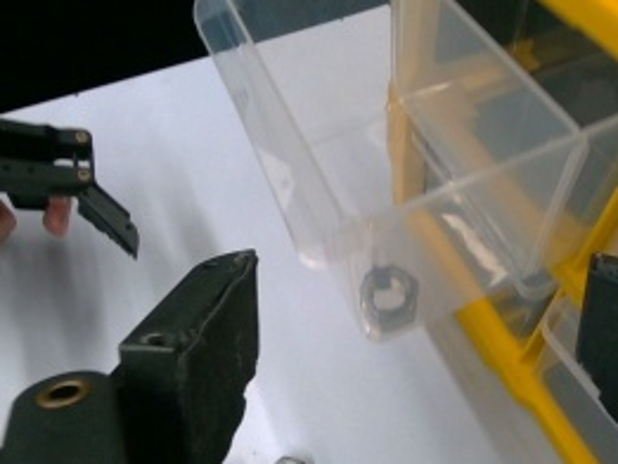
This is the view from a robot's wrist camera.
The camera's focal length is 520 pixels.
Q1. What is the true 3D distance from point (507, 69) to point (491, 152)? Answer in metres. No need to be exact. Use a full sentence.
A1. Measured point to point, point (507, 69) and point (491, 152) are 0.04 m apart.

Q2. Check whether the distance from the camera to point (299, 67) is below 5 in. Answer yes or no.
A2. No

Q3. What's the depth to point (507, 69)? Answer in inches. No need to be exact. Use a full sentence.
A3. From the viewpoint of this photo, point (507, 69) is 6 in away.

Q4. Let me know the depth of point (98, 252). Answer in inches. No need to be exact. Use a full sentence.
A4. Point (98, 252) has a depth from the camera of 15 in.

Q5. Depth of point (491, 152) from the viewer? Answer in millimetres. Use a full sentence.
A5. Along the camera's viewing axis, point (491, 152) is 193 mm out.

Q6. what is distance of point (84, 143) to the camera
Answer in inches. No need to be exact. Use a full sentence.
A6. Point (84, 143) appears at a camera distance of 11 in.

